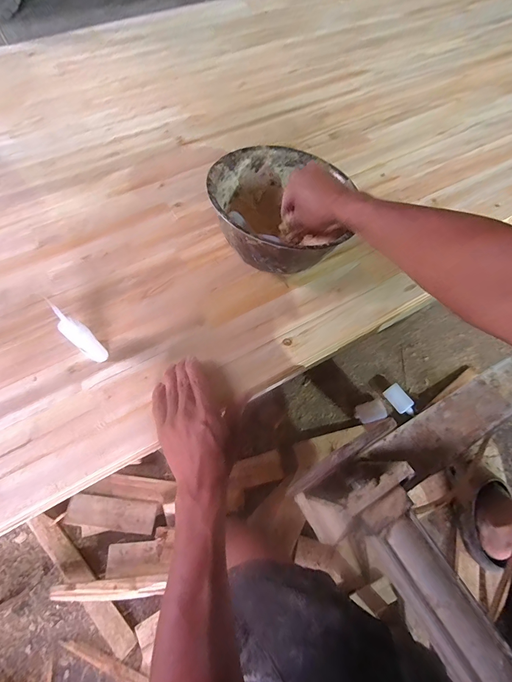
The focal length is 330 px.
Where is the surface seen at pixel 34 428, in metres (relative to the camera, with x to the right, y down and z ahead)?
(-0.293, 0.115, 0.437)

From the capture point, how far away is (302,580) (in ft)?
1.78

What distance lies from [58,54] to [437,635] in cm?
155.4

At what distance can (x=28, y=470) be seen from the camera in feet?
1.35

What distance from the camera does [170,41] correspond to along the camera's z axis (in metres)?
1.08

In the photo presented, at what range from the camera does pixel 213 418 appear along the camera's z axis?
39.8 cm

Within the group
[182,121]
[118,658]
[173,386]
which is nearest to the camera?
[173,386]

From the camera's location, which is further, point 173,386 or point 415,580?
point 173,386

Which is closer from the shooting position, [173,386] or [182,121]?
[173,386]

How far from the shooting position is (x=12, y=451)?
424 millimetres

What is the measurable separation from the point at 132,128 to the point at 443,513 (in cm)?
114.9

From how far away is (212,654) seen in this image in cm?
29.2

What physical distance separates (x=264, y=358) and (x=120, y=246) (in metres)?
0.34

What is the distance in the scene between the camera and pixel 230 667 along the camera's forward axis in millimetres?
301

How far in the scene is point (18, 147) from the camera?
73.5 centimetres

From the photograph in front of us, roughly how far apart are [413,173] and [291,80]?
48.0cm

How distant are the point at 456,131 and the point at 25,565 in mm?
1429

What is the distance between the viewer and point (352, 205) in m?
0.40

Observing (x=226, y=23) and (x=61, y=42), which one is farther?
(x=226, y=23)

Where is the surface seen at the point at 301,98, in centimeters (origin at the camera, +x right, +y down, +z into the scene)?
(12.1, -64.8, 88.5)

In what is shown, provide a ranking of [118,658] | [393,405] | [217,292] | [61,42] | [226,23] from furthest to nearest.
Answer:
1. [226,23]
2. [61,42]
3. [393,405]
4. [118,658]
5. [217,292]

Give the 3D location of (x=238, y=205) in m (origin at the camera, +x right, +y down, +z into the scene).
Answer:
(-0.031, -0.240, 0.584)

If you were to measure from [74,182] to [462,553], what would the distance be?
1141 mm
